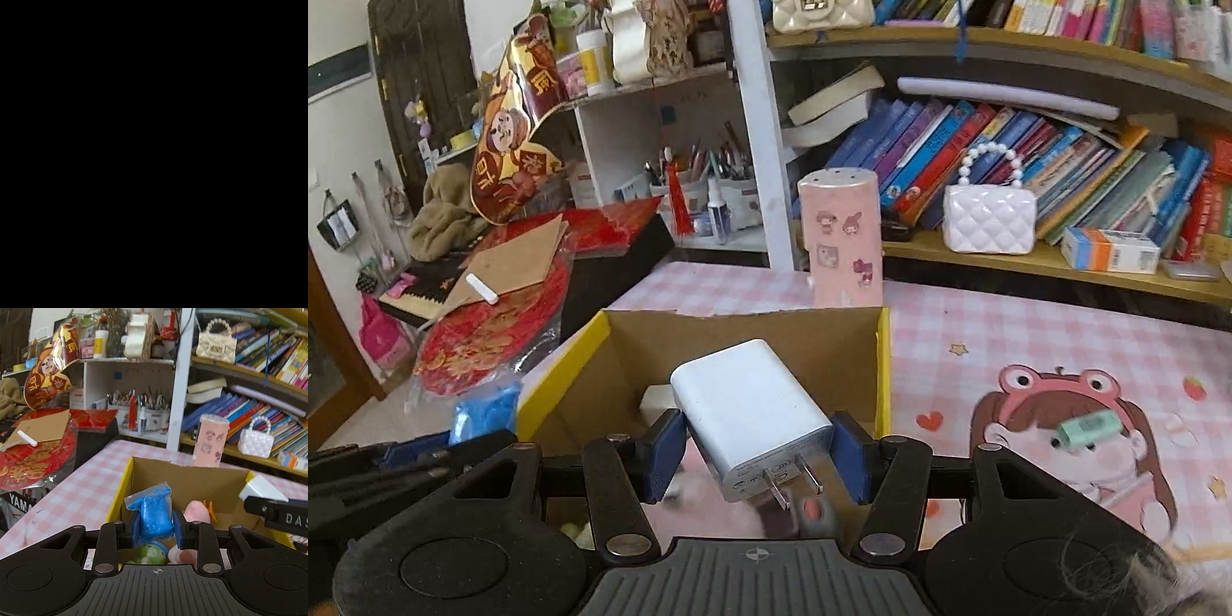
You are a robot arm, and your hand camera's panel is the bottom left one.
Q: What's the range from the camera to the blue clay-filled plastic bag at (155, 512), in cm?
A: 13.5 cm
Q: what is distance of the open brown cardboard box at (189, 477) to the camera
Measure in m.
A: 0.349 m
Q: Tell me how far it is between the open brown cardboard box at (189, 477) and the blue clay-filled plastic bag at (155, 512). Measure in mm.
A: 224 mm
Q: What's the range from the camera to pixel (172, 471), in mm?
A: 347 mm
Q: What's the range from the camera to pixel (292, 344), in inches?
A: 16.2 in
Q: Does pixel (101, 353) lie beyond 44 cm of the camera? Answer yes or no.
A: Yes
